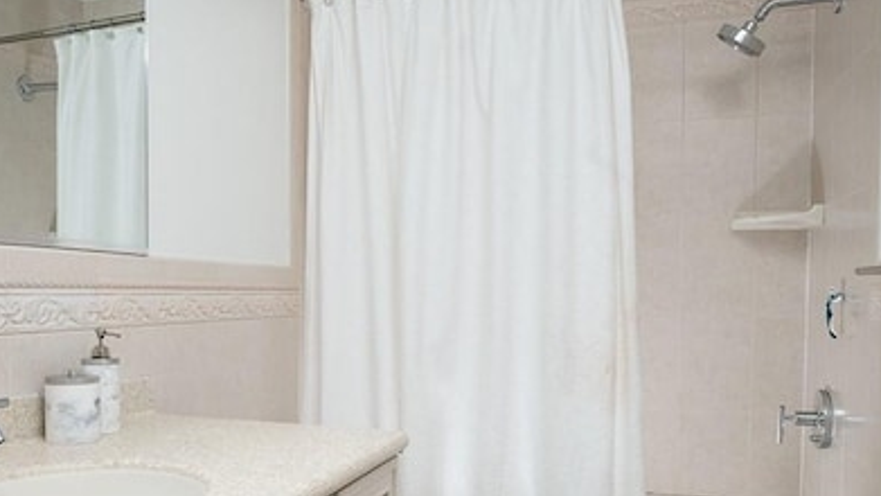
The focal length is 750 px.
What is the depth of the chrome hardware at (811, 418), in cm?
212.7
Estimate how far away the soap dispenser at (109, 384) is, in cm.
129.3
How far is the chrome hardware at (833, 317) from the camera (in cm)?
208.4
